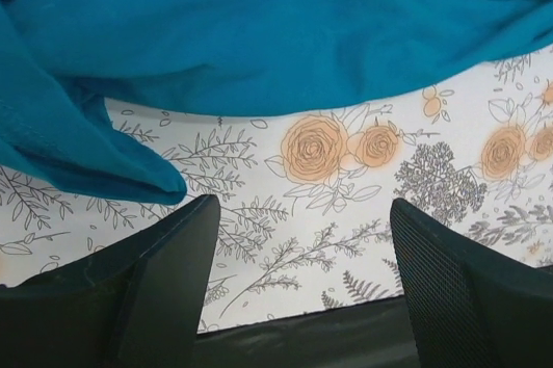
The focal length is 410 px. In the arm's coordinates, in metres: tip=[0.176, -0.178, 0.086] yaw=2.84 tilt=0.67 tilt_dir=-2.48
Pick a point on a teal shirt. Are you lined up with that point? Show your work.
Teal shirt: pixel (201, 8)
Spot straight below the gripper: (245, 149)
Error right in the picture ≈ -0.024 m
Error up in the picture ≈ 0.068 m
Picture right, in the arm's axes = (cos(yaw), sin(yaw)) = (cos(2.84), sin(2.84)) = (-0.955, 0.297)
Picture up, in the arm's axes = (-sin(yaw), cos(yaw)) = (-0.297, -0.955)
Move = error right × picture right + error up × picture up = -0.024 × (-0.955, 0.297) + 0.068 × (-0.297, -0.955) = (0.003, -0.072) m
New position = tip + move = (0.176, -0.178) + (0.003, -0.072) = (0.179, -0.250) m
Distance to move = √(0.003² + (-0.072)²) = 0.072 m
Lined up (within 0.02 m)? 0.072 ≥ 0.02, so no
